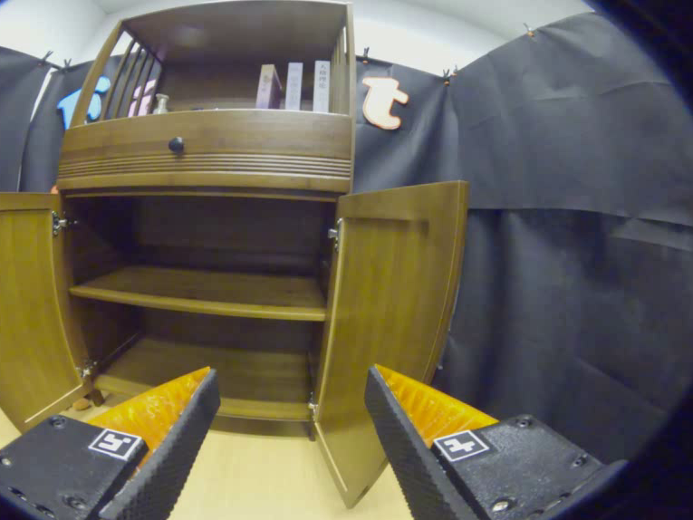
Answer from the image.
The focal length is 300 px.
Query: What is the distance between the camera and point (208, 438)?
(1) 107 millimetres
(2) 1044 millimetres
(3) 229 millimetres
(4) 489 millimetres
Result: 4
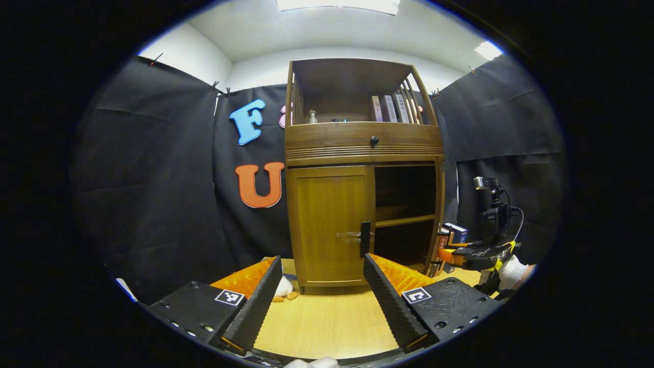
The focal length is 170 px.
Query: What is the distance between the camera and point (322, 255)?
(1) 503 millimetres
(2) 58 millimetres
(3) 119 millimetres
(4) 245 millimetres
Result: 1
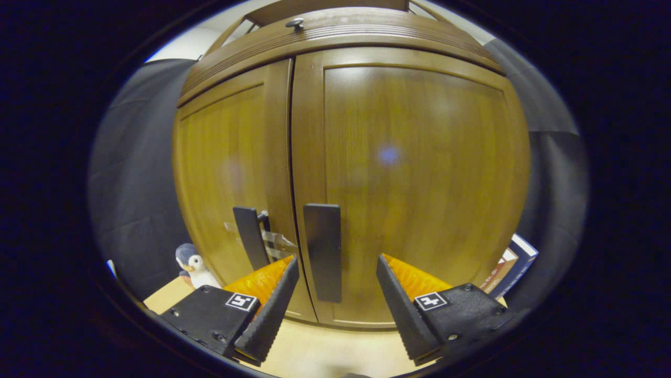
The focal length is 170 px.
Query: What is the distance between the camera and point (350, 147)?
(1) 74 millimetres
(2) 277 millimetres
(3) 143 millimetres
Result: 3
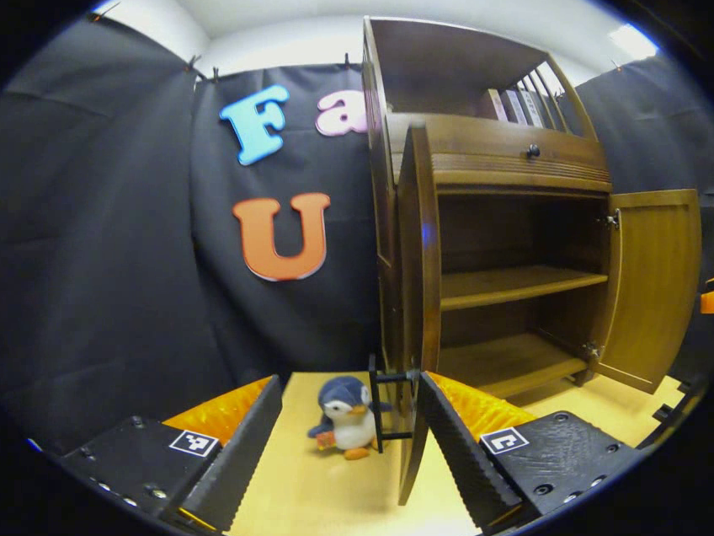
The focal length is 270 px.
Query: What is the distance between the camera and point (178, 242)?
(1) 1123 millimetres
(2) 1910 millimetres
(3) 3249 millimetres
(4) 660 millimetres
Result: 4
